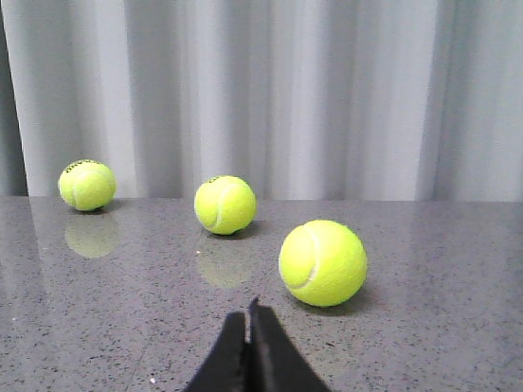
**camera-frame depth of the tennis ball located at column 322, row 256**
33.1 centimeters from the camera.

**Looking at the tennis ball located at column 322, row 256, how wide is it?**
roughly 6.5 centimeters

